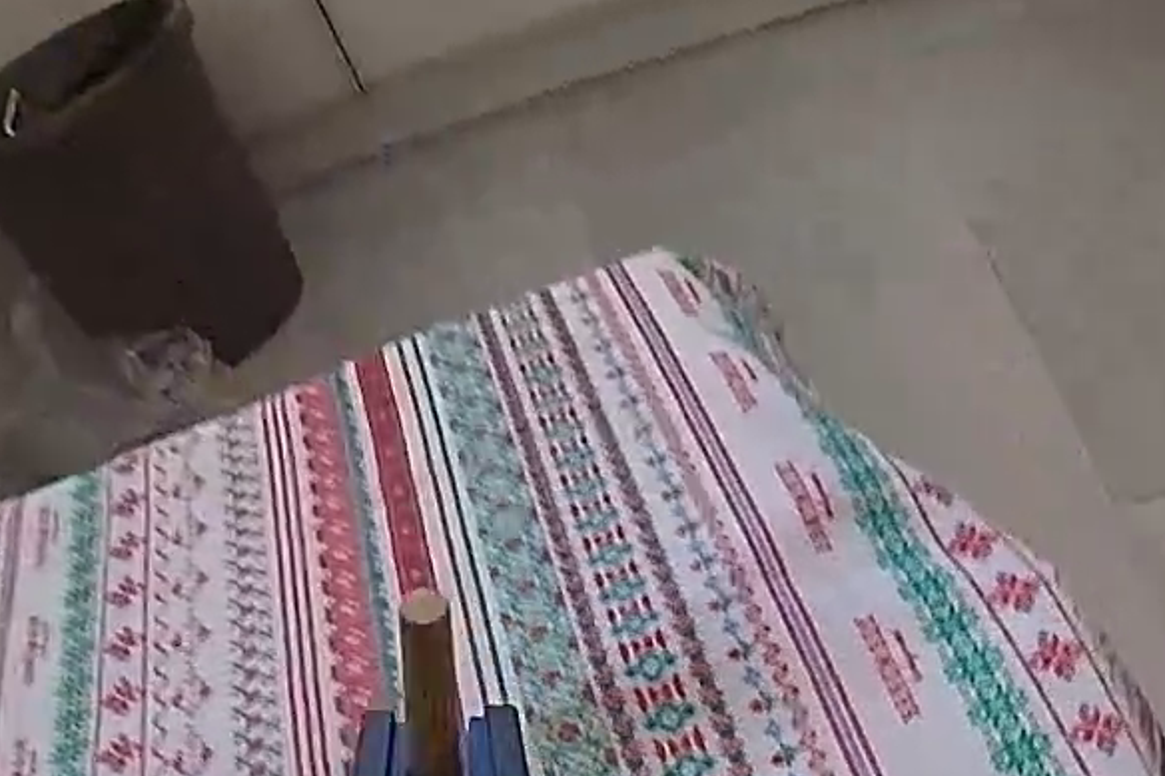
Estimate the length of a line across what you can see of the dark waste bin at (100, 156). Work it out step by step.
Actual span ≈ 21.1 cm
Opposite edges: (18, 248), (242, 153)
Span in pixels = √((242 - 18)² + (248 - 153)²) = 243 px
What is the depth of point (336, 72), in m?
1.19
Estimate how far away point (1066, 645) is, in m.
0.34
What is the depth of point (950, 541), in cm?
38.4
